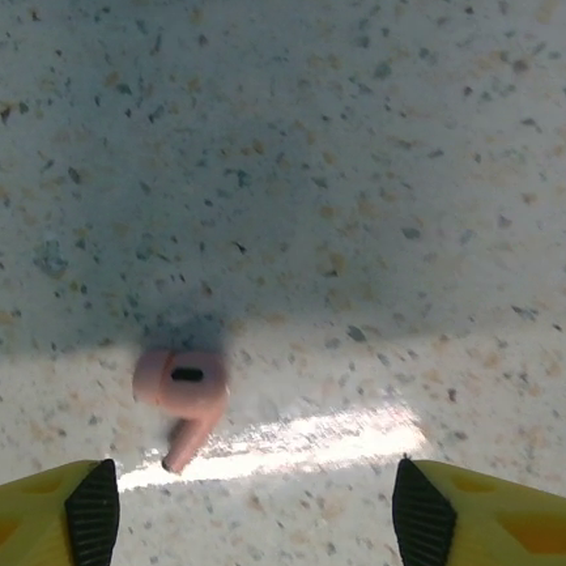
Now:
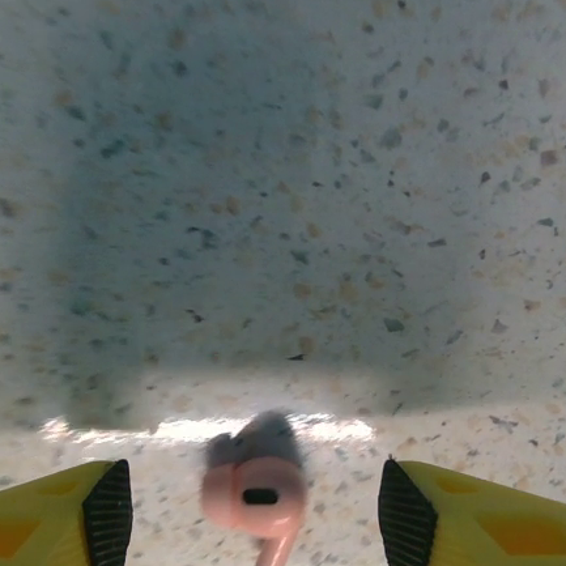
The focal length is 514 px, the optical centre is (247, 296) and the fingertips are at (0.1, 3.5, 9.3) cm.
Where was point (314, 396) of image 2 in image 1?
[351, 307]
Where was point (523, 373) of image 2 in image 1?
[534, 261]
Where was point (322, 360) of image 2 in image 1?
[353, 272]
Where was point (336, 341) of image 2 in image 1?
[363, 254]
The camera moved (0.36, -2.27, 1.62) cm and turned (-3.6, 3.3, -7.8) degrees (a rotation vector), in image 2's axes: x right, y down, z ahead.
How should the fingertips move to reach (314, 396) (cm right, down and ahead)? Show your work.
In image 1: (351, 307)
Lens distortion: small
Corrected for the turn = (351, 307) rotated by (3.6, -3.3, 7.8) degrees = (320, 287)
Disparity in y = 287 - 396 = -109 px
Pixels from centre = 287 - 296 = -9 px
Depth = (focal length * move down - pixels from centre * move ahead) / disparity = (514 * (-2.27) - (-9) * 1.62) / (-109) = (-1166.78 - (-14.58)) / (-109) = -1152.2 / (-109) = 10.6 cm
Right of the camera = (x - centre x) * depth / focal length = (314 - 247) * 10.6 / 514 = 1.4 cm
Down from the camera = (y - centre y) * depth / focal length = (396 - 296) * 10.6 / 514 = 2.1 cm
From the fingertips = (right, down, depth) - fingertips = (1.4, 2.1, 10.6) - (0.1, 3.5, 9.3) = (1.3, -1.4, 1.3) cm
Between the fingers? no
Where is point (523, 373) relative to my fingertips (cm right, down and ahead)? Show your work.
In image 1: (534, 261)
Lens distortion: small
Corrected for the turn = (534, 261) rotated by (3.6, -3.3, 7.8) degrees = (502, 266)
Disparity in y = 266 - 373 = -107 px
Pixels from centre = 266 - 296 = -30 px
Depth = (focal length * move down - pixels from centre * move ahead) / disparity = (514 * (-2.27) - (-30) * 1.62) / (-107) = (-1166.78 - (-48.6)) / (-107) = -1118.18 / (-107) = 10.5 cm
Right of the camera = (x - centre x) * depth / focal length = (523 - 247) * 10.5 / 514 = 5.6 cm
Down from the camera = (y - centre y) * depth / focal length = (373 - 296) * 10.5 / 514 = 1.6 cm
From the fingertips = (right, down, depth) - fingertips = (5.6, 1.6, 10.5) - (0.1, 3.5, 9.3) = (5.5, -1.9, 1.2) cm
Between the fingers? no
